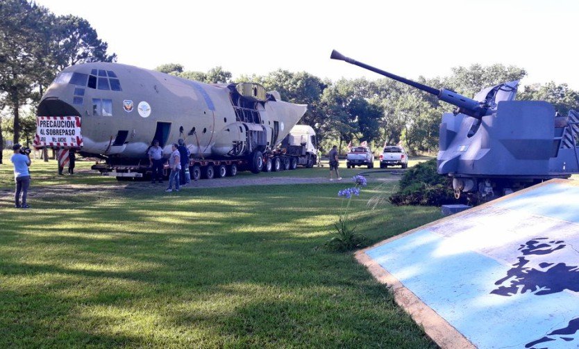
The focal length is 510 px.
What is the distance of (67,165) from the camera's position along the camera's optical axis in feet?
103

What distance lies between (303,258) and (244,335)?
303 centimetres

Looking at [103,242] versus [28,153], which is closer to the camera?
[103,242]

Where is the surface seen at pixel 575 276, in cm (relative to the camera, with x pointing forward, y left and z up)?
(389, -220, -78)

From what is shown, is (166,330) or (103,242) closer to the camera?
(166,330)

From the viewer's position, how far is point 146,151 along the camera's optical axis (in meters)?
21.6

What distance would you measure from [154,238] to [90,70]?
42.2 ft

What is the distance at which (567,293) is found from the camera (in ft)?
12.1

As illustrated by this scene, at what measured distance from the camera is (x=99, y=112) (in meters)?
19.0

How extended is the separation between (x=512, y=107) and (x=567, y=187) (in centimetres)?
362

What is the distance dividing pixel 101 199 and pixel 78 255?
905 cm

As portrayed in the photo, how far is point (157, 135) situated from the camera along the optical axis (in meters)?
21.8

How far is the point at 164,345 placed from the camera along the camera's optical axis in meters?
4.04

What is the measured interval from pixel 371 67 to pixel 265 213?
168 inches

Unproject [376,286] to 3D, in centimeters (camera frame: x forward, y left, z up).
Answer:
(548, -94, -121)

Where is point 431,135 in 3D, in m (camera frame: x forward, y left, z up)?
(75.31, -21.13, 5.84)

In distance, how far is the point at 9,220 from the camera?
11.0 meters

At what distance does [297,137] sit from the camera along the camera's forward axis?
40.0 metres

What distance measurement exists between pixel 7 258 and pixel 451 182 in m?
9.45

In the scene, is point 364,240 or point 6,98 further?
point 6,98

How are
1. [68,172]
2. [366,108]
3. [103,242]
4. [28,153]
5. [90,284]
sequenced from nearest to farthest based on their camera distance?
[90,284] < [103,242] < [28,153] < [68,172] < [366,108]

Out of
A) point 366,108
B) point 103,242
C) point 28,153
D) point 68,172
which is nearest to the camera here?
point 103,242

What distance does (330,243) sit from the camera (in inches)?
304
